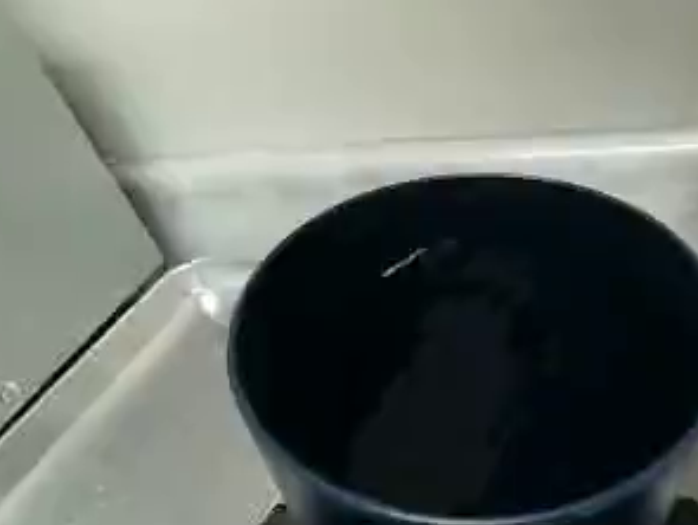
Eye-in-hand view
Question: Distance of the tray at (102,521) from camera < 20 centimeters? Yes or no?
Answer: no

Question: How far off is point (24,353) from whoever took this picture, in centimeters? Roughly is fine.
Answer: 44 centimeters

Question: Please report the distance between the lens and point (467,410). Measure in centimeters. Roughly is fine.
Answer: 15 centimeters

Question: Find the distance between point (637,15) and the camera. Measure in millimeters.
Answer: 359 millimeters

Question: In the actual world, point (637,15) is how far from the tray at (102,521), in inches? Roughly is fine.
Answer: 18 inches

